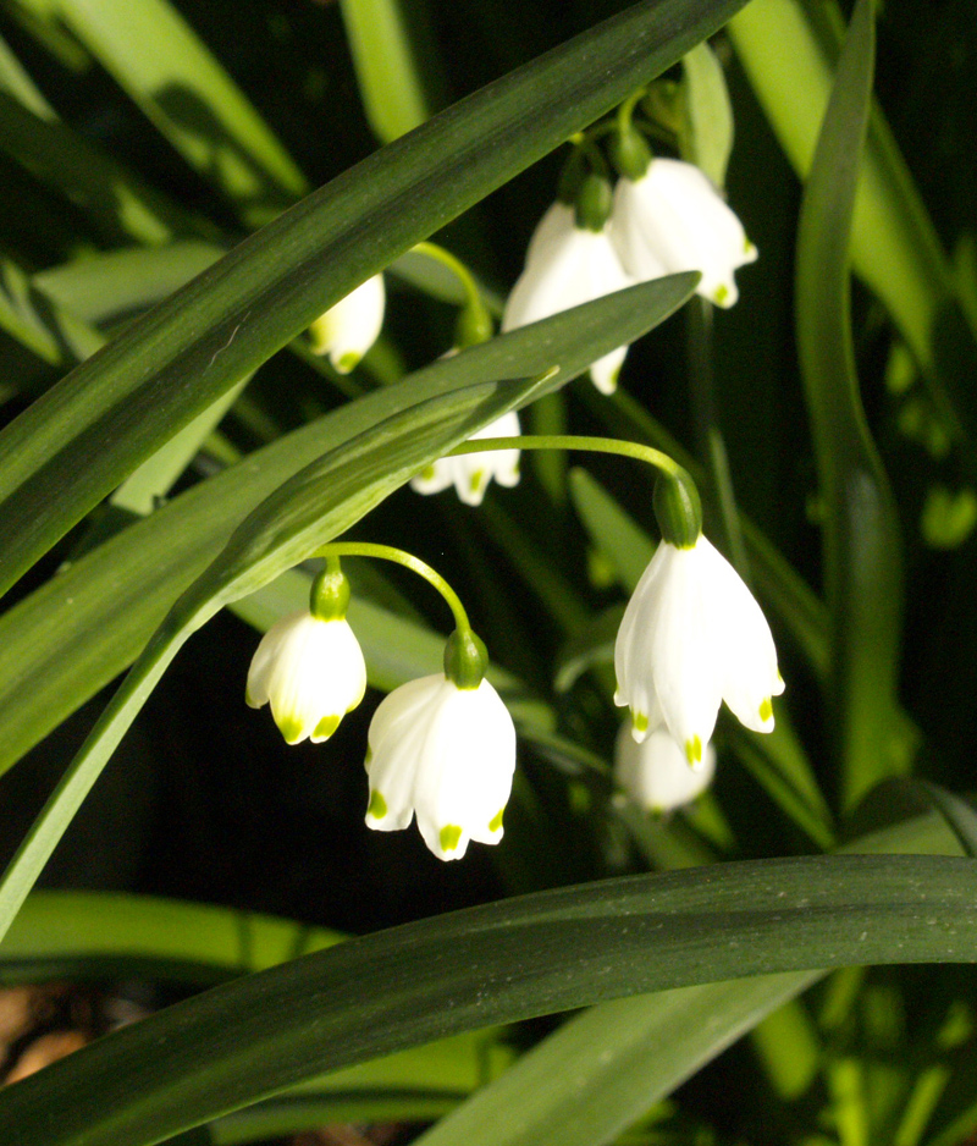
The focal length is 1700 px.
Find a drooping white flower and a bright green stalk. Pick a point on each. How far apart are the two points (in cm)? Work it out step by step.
Drooping white flower: at (695, 649), depth ~ 18.6 cm
Bright green stalk: at (407, 565), depth ~ 17.3 cm
Gap across the image ~ 3.2 cm
Depth gap = 18.6 - 17.3 = 1.3 cm
Total distance = sqrt(gap across the image**2 + depth gap**2) = sqrt(3.2**2 + 1.3**2) = 3.5 cm
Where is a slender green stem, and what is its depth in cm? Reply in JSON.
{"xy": [577, 444], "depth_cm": 16.9}
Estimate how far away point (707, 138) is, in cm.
23.3
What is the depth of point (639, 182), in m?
0.227
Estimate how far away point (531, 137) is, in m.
0.182
